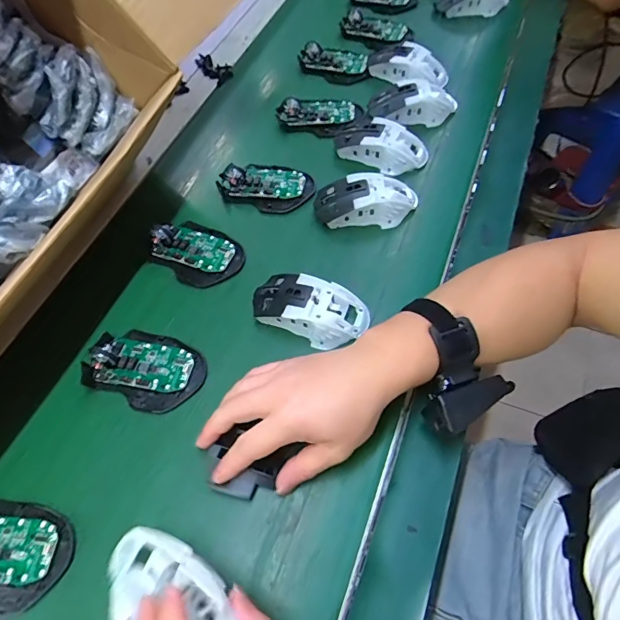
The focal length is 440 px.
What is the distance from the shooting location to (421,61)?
598mm

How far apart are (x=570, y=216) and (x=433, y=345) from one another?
1102mm

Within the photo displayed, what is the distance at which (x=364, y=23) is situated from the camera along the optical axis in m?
0.690

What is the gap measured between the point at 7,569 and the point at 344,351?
31.1 cm

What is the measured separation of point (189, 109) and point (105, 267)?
0.903 feet

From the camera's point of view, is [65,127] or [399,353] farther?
[65,127]

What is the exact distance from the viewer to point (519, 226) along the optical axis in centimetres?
128.4

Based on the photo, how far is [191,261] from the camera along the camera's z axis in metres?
0.482

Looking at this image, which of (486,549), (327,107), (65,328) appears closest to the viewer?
(486,549)

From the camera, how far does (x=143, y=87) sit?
48.5 cm

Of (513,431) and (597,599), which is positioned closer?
(597,599)

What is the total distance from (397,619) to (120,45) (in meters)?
0.571

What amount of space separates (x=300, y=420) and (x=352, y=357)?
0.216ft

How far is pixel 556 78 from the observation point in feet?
2.982

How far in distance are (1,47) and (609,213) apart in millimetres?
1449

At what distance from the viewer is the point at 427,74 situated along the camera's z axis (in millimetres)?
597

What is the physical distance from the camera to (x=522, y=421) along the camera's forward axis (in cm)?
108.7

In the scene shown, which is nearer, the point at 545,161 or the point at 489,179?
the point at 489,179

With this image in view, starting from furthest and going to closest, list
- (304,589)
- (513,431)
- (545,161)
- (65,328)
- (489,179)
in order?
(545,161) → (513,431) → (65,328) → (489,179) → (304,589)

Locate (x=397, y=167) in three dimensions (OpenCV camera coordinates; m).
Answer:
(0.105, -0.171, 0.528)

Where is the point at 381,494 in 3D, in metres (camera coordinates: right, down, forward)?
(0.059, 0.152, 0.363)

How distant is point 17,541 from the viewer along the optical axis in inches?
13.79

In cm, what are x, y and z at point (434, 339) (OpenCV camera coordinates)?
(9.8, 2.3, 34.4)
